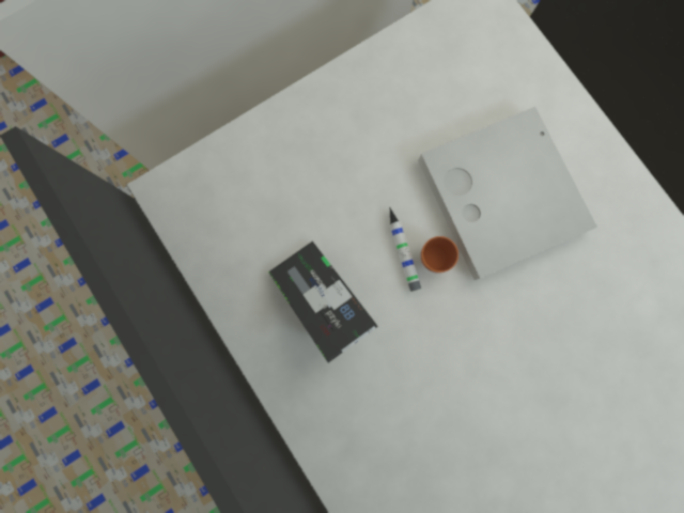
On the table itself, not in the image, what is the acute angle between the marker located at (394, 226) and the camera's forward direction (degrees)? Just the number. 21
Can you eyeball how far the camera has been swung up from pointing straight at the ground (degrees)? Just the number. 8
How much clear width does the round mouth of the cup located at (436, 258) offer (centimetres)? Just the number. 5
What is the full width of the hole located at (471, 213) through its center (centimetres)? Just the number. 3
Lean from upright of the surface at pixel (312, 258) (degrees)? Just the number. 65
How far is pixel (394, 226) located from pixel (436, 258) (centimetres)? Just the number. 8
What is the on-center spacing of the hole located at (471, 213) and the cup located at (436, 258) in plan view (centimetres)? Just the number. 8
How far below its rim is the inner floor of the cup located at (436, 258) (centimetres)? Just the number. 4
